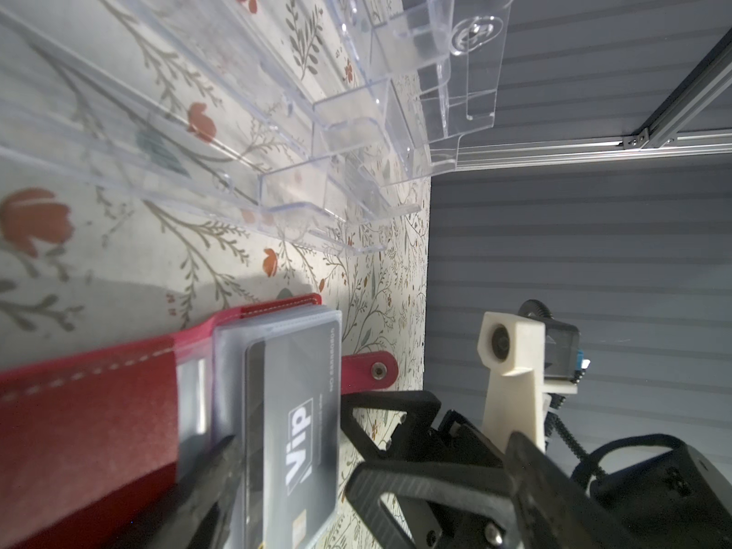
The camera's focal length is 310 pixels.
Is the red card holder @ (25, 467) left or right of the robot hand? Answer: That's left.
